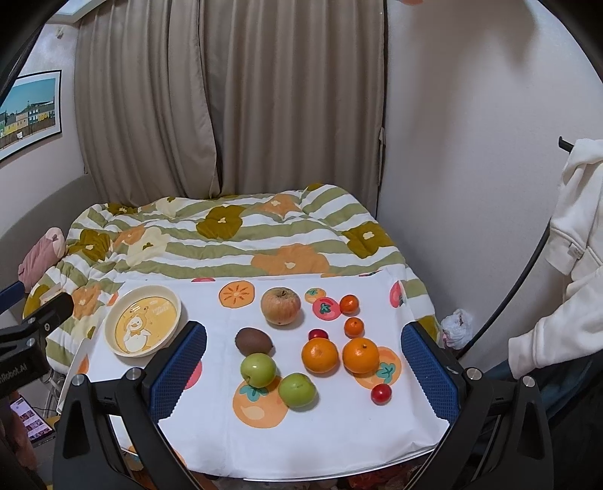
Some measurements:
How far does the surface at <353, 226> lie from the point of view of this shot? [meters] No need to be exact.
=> The depth is 1.07m.
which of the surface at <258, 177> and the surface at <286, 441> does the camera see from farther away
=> Farther: the surface at <258, 177>
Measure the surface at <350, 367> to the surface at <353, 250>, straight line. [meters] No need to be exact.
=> My estimate is 0.64m.
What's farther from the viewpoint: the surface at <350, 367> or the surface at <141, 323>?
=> The surface at <141, 323> is further.
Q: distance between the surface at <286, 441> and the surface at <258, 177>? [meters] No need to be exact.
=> roughly 1.40m
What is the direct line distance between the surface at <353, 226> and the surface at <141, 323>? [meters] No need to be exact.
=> I'd say 0.94m.
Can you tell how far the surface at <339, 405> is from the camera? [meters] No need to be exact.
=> It's 0.29m away.
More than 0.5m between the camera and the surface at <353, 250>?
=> yes
